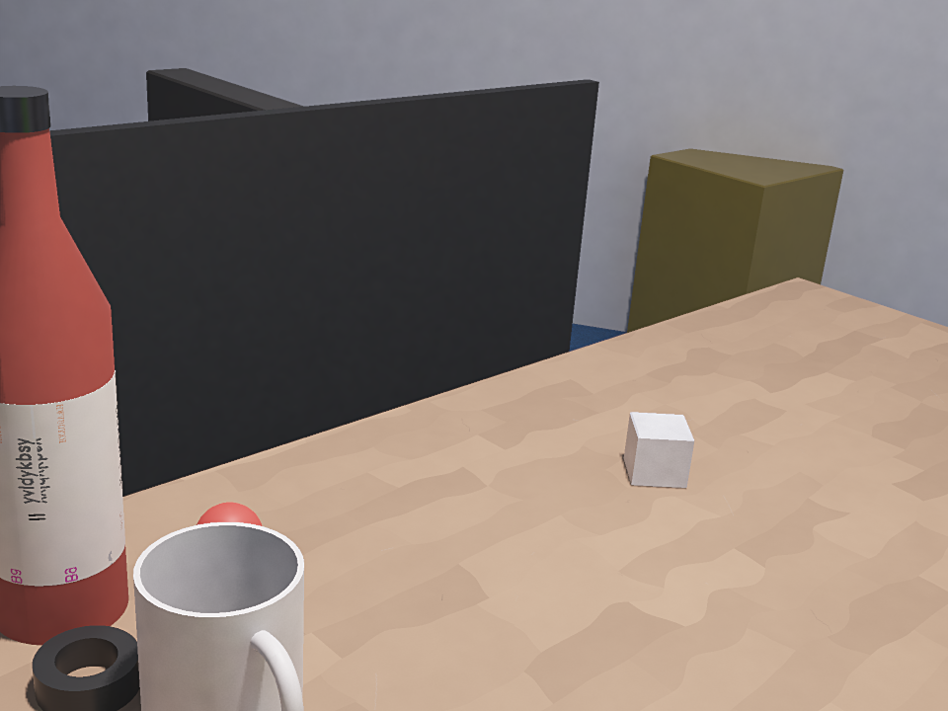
The estimated distance from the bottle at (x=52, y=403) to the block at (x=658, y=450) is 0.4 m.
Of the block at (x=658, y=450) and the bottle at (x=52, y=403), the camera is farther from the block.
From the lens, the surface at (x=283, y=9) is about 3.5 m away.
From the camera's viewpoint, the farther of the surface at (x=777, y=46) and the surface at (x=342, y=265) is the surface at (x=777, y=46).
The scene depth at the surface at (x=267, y=592) is 0.6 m.
The distance of the surface at (x=283, y=9) from the surface at (x=384, y=600) is about 3.2 m.
